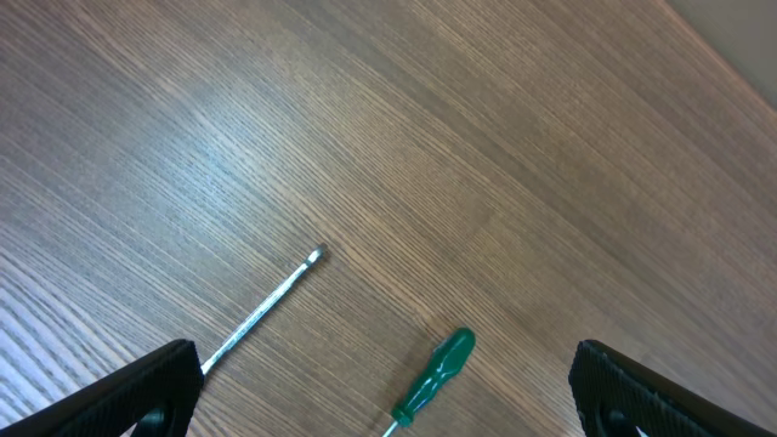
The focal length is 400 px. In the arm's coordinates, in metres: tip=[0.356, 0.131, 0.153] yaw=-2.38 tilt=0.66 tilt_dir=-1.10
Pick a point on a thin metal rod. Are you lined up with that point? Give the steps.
Thin metal rod: pixel (260, 313)
Spot straight below the gripper: (332, 315)
Offset right in the picture ≈ -0.045 m
Offset up in the picture ≈ 0.001 m
Picture right, in the arm's axes = (cos(yaw), sin(yaw)) = (cos(-2.38), sin(-2.38)) = (-0.724, -0.690)
Picture up, in the arm's axes = (-sin(yaw), cos(yaw)) = (0.690, -0.724)
Move = offset right × picture right + offset up × picture up = -0.045 × (-0.724, -0.690) + 0.001 × (0.690, -0.724) = (0.033, 0.030) m
Goal = tip + move = (0.356, 0.131) + (0.033, 0.030) = (0.389, 0.161) m
Distance to move = √(0.033² + 0.030²) = 0.045 m
Lined up (within 0.02 m)? 0.045 ≥ 0.02, so no
